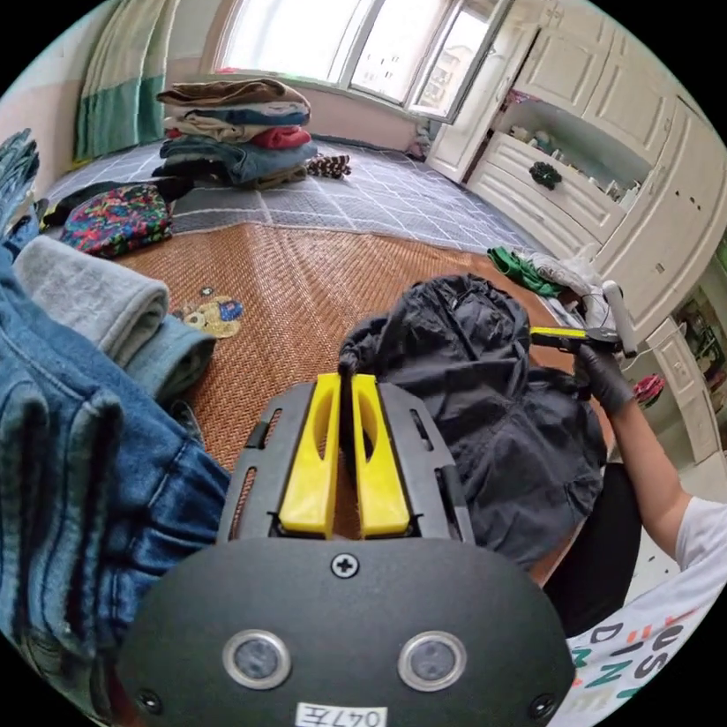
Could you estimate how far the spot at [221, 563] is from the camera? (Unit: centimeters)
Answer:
4.0 centimeters.
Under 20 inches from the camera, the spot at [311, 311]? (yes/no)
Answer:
Yes.
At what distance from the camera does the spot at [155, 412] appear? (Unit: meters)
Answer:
0.124 meters.
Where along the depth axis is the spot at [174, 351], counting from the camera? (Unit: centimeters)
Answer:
18.2 centimeters.
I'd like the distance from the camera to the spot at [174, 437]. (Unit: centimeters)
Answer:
12.3 centimeters.
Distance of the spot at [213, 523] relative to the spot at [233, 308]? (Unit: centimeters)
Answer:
27.2 centimeters.
